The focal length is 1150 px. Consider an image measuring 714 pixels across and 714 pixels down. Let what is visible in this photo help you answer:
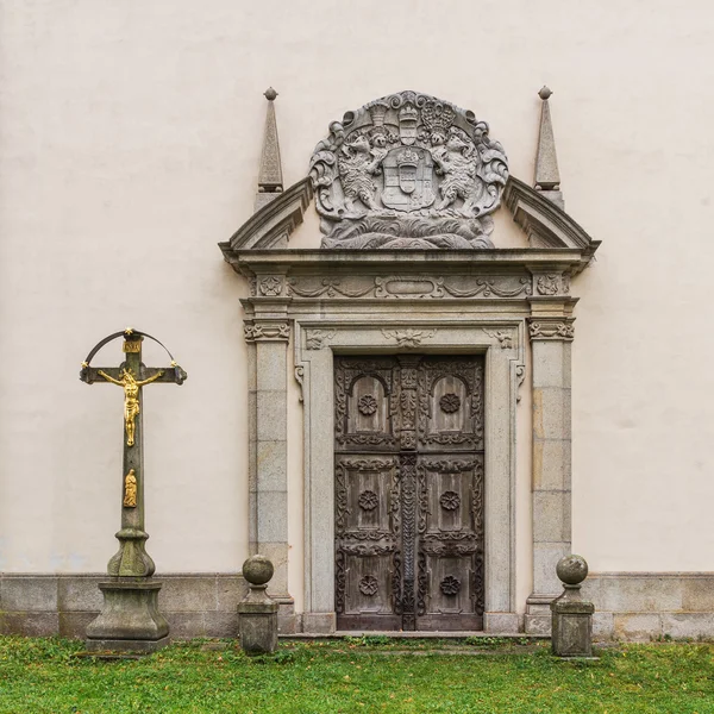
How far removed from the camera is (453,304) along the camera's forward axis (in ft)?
34.0

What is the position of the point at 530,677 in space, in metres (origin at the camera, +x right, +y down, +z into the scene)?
(1.28, 2.36, 8.51)

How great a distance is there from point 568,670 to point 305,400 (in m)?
3.27

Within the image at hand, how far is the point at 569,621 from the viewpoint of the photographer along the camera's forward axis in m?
9.09

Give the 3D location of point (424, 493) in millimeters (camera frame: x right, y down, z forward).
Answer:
(612, 1241, 10516)

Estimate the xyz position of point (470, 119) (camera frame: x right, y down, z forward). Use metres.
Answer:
(1.03, -2.14, 10.42)

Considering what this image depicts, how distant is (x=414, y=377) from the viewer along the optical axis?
34.6ft

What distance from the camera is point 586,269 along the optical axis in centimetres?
1047

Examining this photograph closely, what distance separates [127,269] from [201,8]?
2498mm

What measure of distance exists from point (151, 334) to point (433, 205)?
2.80 m

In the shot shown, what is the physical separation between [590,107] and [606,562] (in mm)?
4120

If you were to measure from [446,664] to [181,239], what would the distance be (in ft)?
14.5

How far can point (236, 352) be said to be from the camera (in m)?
10.4

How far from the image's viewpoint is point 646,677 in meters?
8.65

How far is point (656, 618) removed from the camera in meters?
10.2

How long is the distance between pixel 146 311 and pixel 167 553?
2.18 m

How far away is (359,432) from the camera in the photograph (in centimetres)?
1053

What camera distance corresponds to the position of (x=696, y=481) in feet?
33.9
